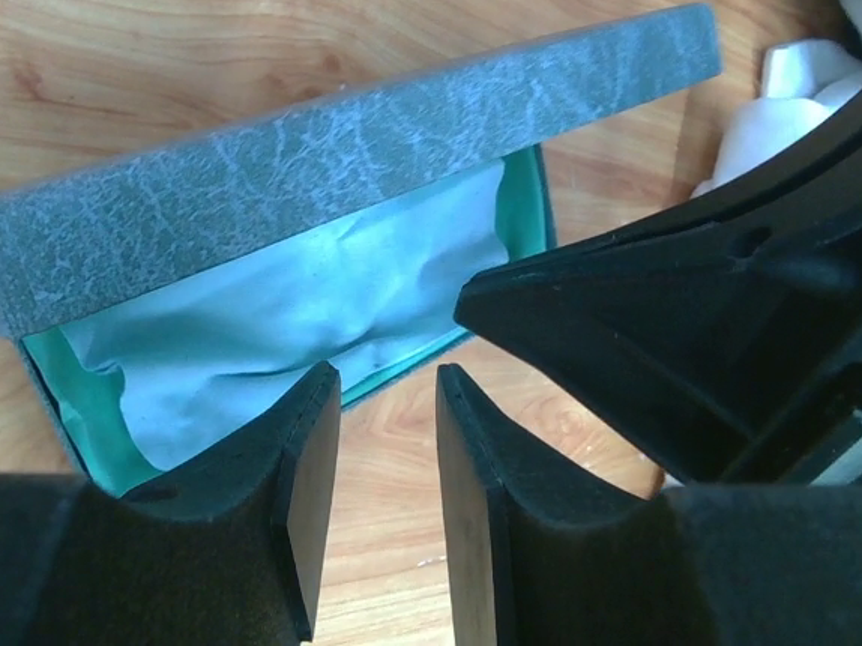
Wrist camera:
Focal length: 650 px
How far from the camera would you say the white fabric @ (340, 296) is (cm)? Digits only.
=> 19.0
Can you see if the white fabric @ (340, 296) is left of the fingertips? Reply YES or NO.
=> YES.
